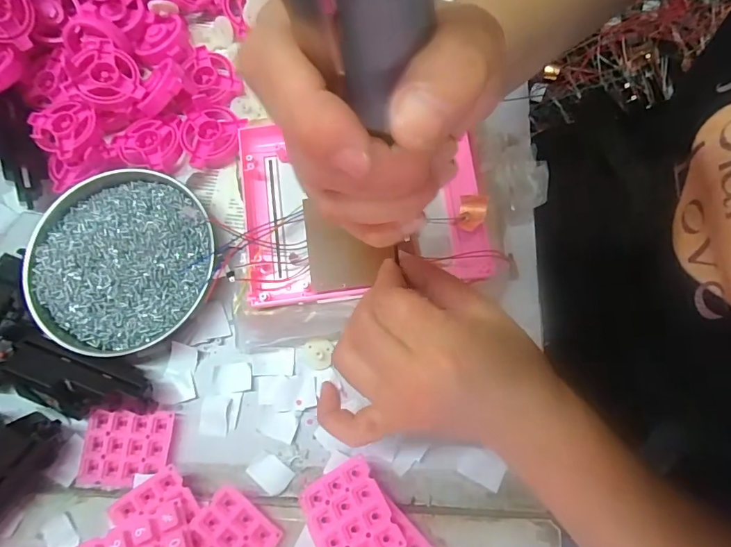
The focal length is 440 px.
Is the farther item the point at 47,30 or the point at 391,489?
the point at 47,30

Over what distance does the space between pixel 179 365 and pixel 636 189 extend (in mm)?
421

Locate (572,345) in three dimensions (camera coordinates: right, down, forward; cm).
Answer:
(18.8, 6.5, 39.7)

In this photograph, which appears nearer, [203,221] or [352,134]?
[352,134]

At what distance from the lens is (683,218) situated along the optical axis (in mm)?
241

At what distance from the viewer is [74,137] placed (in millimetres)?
337

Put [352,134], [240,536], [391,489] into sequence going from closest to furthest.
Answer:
[352,134] < [240,536] < [391,489]

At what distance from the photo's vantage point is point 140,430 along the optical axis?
30.6cm

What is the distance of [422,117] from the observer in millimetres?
116

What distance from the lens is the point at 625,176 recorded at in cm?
40.7

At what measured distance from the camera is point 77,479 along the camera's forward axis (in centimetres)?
30.2

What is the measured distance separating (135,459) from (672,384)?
1.342 feet

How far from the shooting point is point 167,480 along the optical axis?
287mm

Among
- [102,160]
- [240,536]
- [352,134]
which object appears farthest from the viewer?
[102,160]

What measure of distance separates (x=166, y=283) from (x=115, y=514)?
15.3 cm

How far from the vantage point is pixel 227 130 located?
0.349 m

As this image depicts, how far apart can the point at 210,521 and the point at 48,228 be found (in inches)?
9.54

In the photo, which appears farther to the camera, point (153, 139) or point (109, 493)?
point (153, 139)

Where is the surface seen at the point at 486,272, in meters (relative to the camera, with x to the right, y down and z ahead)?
(0.081, -0.001, 0.292)

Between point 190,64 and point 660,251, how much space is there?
0.437m

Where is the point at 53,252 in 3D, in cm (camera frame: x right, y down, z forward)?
(-22.8, -1.6, 32.0)

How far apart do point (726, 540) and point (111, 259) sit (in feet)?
1.371

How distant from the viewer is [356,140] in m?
0.119
